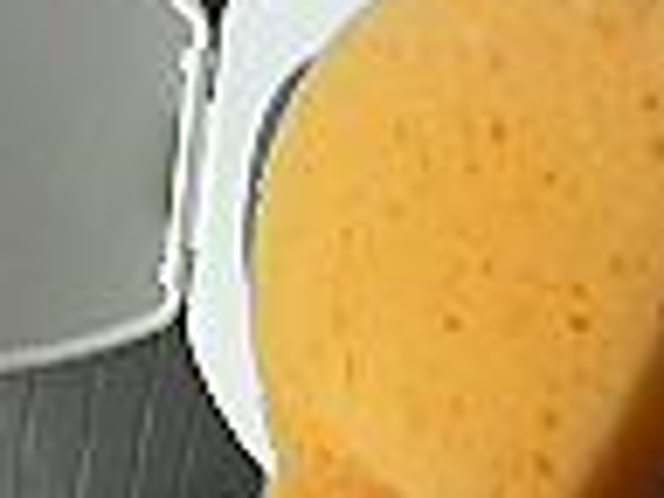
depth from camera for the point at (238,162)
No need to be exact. 49 centimeters
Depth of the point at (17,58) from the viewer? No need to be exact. 50 centimeters
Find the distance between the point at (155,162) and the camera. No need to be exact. 54 centimeters
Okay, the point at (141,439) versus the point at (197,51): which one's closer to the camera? the point at (197,51)
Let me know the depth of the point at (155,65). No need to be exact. 53 centimeters
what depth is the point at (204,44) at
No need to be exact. 52 centimeters
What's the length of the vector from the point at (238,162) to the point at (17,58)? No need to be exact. 19 centimeters
